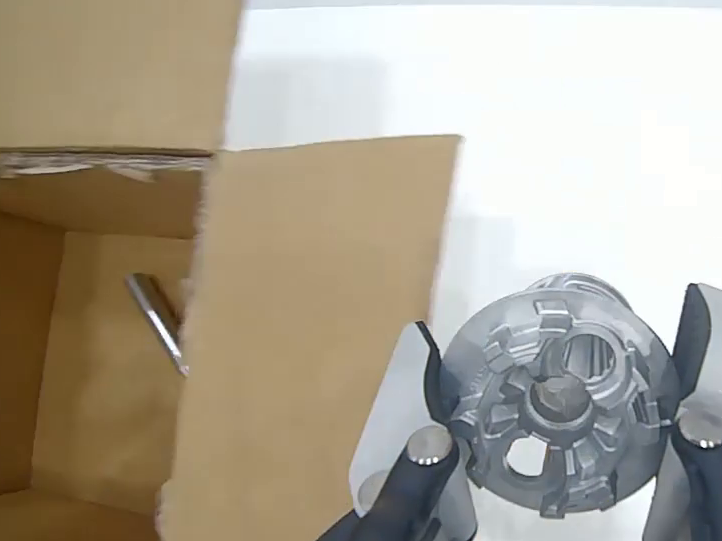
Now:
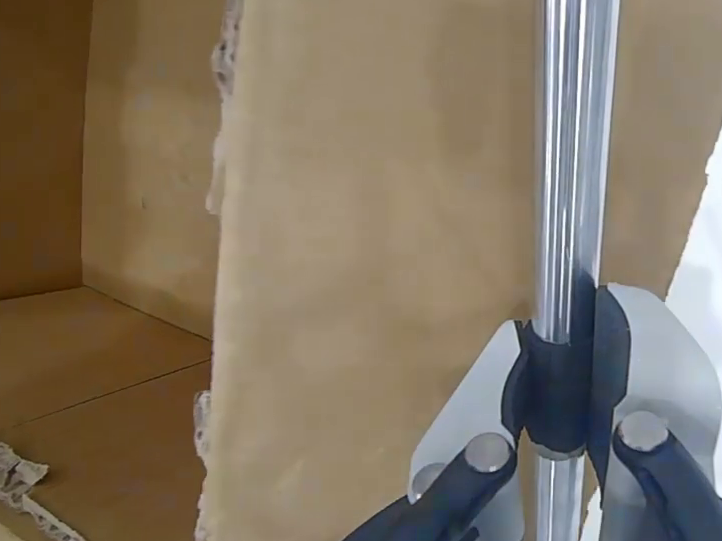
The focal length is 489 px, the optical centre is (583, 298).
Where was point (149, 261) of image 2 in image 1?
[95, 455]
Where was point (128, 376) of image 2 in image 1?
out of view
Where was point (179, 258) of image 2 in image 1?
[122, 447]
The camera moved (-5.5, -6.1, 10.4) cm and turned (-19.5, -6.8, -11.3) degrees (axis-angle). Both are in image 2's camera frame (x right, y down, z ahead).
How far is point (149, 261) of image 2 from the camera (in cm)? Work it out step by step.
In image 1: (95, 455)
Lens distortion: too large to triangulate
Estimated depth ≈ 31.4 cm
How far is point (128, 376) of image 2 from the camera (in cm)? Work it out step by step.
In image 1: out of view, so can't triangulate
Estimated depth ≈ 26.7 cm
